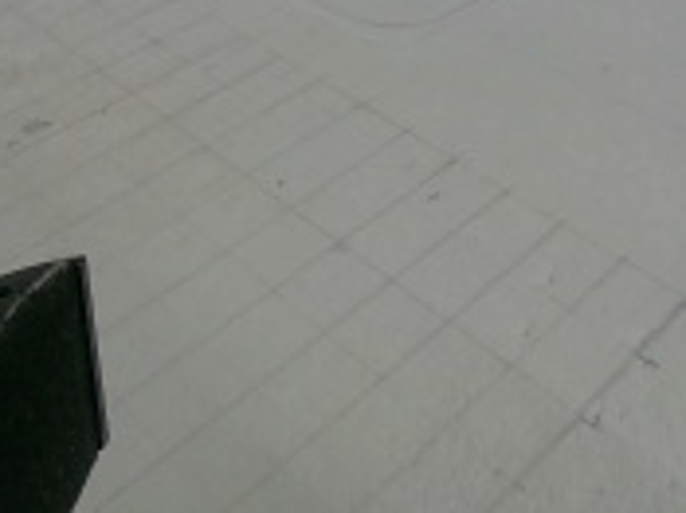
- the surface at (x=452, y=487) further from lens than the surface at (x=358, y=197)
- no
- I want the one farther from the camera, the surface at (x=52, y=103) or the surface at (x=378, y=417).
- the surface at (x=52, y=103)
- Can you tell how far the surface at (x=531, y=417) is from the camera? (Unit: mm)
- 190mm
- Range to the surface at (x=186, y=440)? (Unit: mm)
- 189mm
